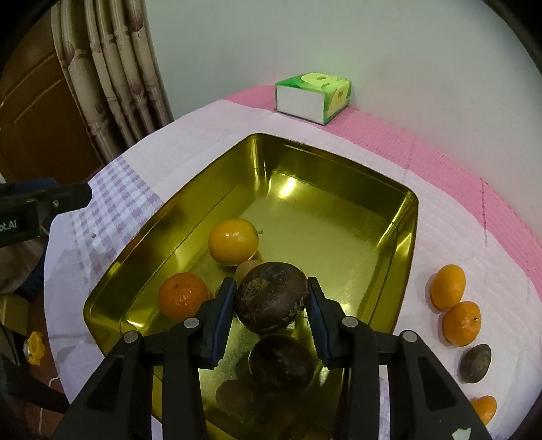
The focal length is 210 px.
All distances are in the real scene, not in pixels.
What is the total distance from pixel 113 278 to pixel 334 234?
185 millimetres

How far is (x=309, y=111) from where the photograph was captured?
0.952 feet

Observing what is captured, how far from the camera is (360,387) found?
0.142 feet

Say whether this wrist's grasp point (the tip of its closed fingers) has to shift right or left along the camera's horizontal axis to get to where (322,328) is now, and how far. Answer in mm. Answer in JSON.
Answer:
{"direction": "right", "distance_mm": 20}

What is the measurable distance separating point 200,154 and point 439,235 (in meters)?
0.310

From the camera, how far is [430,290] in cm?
14.0

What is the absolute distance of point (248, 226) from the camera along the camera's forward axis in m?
0.151

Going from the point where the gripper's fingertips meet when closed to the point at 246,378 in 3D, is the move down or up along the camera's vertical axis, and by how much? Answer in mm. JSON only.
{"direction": "down", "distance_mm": 66}

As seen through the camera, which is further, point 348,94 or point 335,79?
point 348,94

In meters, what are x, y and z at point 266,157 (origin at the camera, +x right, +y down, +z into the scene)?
(-0.004, -0.078, 0.217)

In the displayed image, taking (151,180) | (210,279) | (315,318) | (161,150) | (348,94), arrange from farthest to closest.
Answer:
1. (348,94)
2. (161,150)
3. (151,180)
4. (210,279)
5. (315,318)

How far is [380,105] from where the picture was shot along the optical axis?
30.2cm

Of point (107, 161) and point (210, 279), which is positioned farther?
point (107, 161)

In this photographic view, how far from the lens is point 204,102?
644mm

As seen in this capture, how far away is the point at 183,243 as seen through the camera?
0.179 m

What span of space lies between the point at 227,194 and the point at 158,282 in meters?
0.110

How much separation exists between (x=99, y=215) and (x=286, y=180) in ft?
0.810

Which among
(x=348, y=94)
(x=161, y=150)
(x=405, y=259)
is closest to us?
(x=405, y=259)

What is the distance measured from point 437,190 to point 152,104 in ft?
3.645

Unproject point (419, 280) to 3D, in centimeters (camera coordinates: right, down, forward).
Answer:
(13.5, 4.5, 14.8)

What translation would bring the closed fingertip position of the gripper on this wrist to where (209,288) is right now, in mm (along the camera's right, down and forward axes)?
(-49, 10, 27)

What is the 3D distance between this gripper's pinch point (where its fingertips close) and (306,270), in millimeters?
43

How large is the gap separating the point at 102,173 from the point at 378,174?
0.399m

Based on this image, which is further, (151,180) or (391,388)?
(151,180)

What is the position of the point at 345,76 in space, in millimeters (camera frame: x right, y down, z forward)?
(147, -299, 305)

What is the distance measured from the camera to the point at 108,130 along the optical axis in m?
0.670

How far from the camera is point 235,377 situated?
0.117 meters
